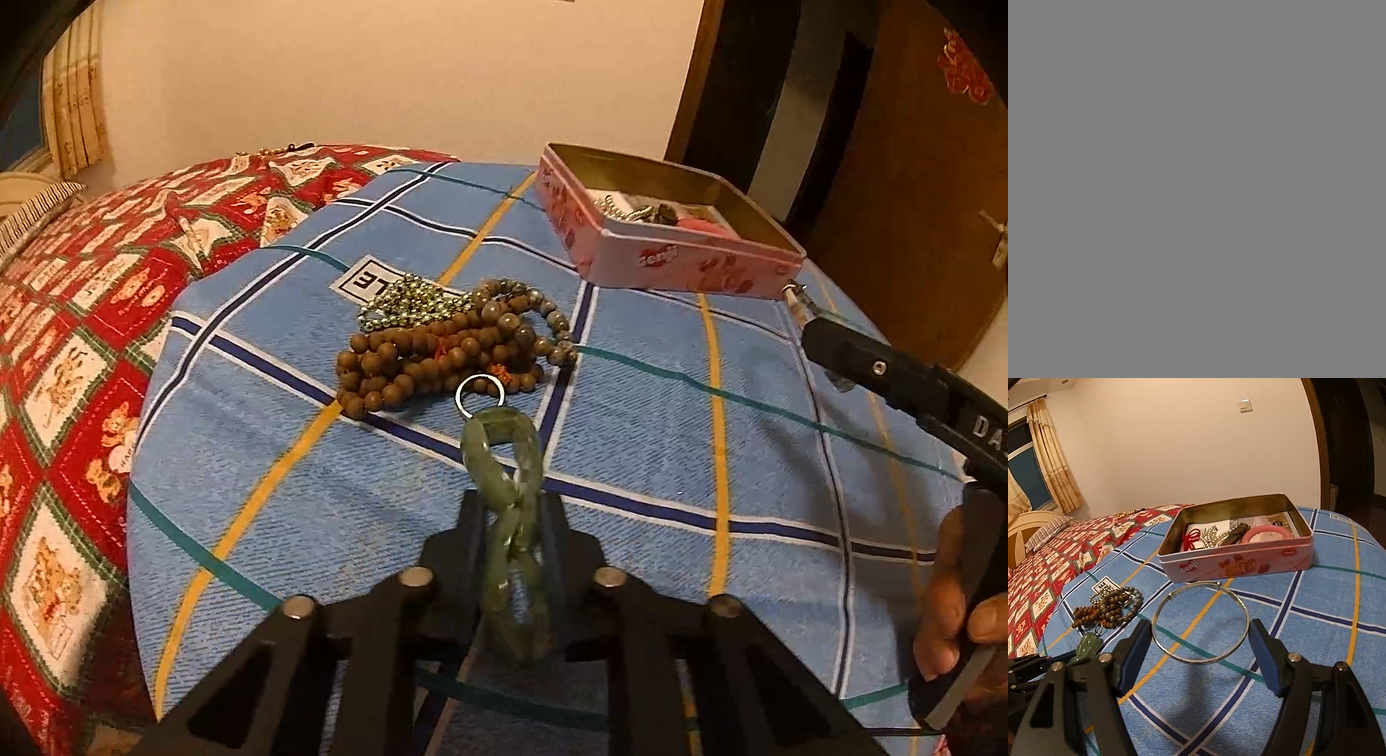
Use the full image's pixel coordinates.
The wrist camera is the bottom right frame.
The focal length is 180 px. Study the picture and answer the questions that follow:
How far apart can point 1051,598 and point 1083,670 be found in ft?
1.317

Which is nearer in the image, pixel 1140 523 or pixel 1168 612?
pixel 1168 612

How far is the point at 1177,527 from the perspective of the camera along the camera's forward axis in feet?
0.985

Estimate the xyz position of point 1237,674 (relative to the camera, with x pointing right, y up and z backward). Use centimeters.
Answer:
(3.3, -8.8, -12.4)

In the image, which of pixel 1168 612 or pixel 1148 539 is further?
pixel 1148 539

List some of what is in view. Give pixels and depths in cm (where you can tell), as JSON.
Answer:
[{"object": "thin silver bangle", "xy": [1200, 621]}, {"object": "open pink tin", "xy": [1237, 557], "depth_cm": 20.2}, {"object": "pink bangle", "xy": [1267, 533]}]

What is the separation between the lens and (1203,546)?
28.7cm

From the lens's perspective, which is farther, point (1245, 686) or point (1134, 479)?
point (1134, 479)

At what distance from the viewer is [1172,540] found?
272 millimetres

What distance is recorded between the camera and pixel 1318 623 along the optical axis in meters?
0.133

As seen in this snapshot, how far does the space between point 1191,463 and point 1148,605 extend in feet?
4.553

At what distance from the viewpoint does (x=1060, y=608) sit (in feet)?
0.815

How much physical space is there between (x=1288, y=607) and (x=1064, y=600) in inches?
13.81

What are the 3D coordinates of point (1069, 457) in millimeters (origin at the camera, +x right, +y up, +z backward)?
(-1582, 1392, -1468)

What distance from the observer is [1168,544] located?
10.24 inches

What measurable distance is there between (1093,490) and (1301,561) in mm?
2468

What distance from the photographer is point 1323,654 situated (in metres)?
0.109

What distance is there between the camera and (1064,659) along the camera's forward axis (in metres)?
0.148
